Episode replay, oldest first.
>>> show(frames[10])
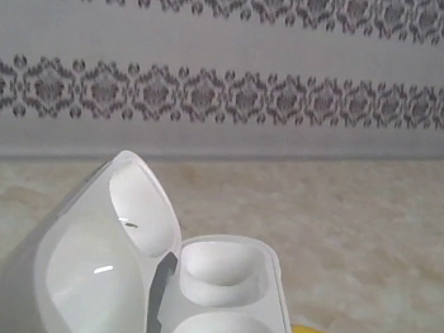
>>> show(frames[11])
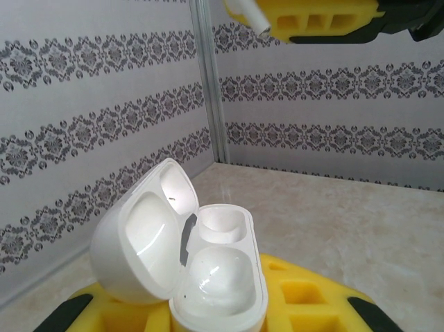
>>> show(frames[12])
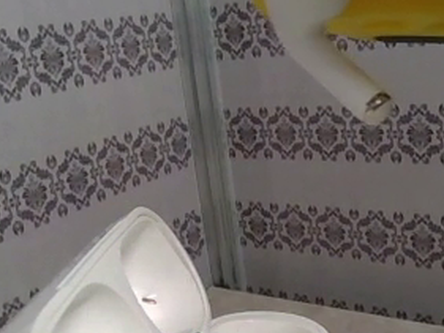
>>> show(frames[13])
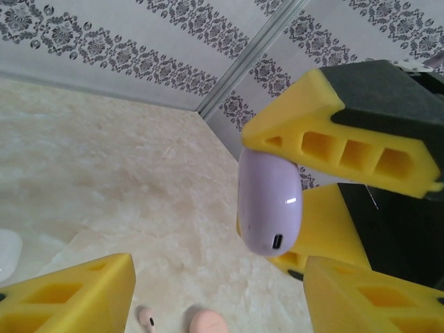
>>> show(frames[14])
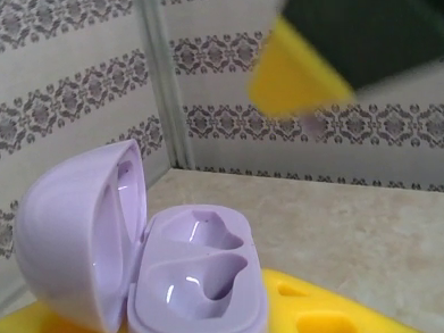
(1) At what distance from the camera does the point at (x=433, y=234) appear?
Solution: About 574 mm
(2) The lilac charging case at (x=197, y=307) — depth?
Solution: About 70 mm
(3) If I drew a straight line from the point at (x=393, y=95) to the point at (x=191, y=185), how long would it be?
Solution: About 365 mm
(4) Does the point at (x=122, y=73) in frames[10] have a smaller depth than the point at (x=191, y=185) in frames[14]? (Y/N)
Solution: Y
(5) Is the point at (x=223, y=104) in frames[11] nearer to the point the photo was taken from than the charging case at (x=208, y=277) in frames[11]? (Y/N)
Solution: N
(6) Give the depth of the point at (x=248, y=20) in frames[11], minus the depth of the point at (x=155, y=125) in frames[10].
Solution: -507 mm
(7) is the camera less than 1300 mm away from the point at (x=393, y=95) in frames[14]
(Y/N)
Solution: Y
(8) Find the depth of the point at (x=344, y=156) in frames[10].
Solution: About 757 mm
